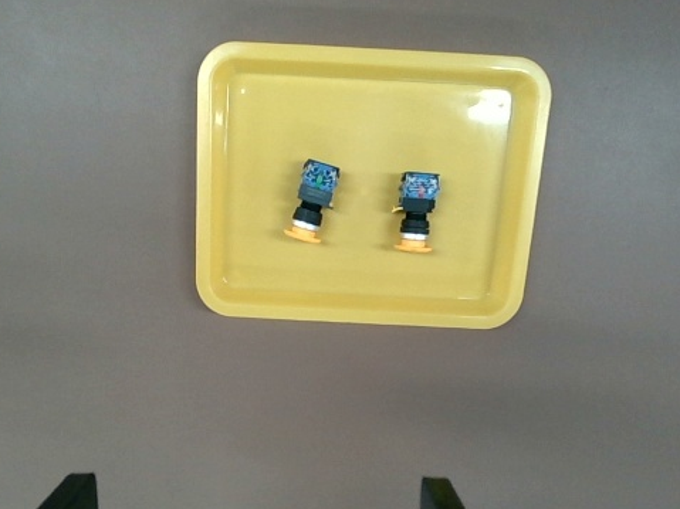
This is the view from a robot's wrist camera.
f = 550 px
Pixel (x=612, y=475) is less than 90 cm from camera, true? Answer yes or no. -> yes
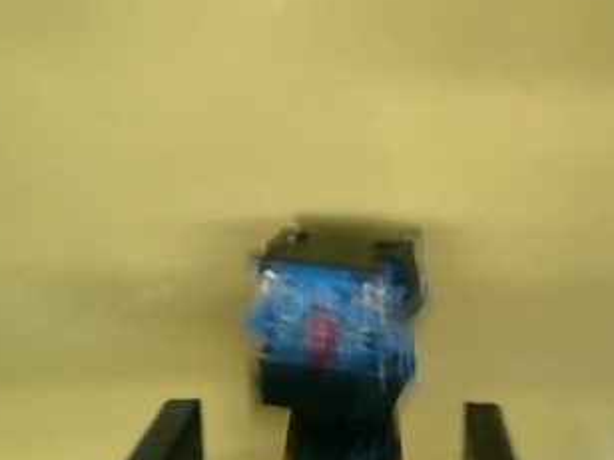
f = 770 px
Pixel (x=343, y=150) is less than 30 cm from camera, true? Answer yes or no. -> yes
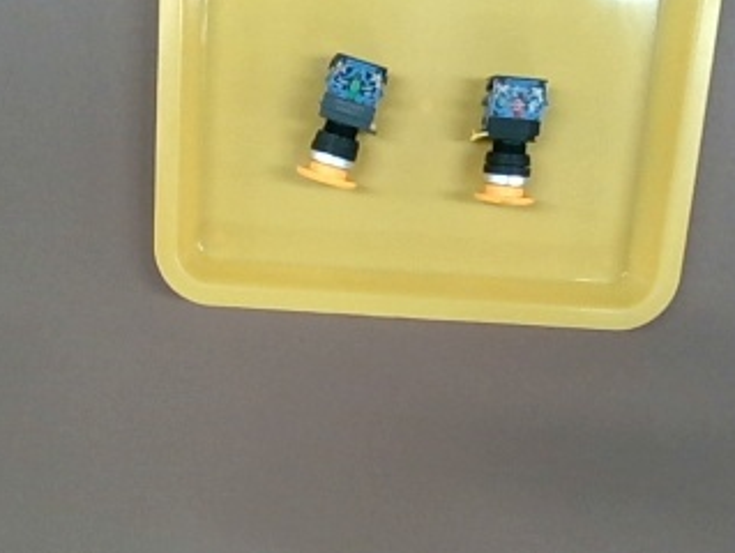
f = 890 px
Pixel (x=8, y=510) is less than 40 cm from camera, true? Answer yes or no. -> no
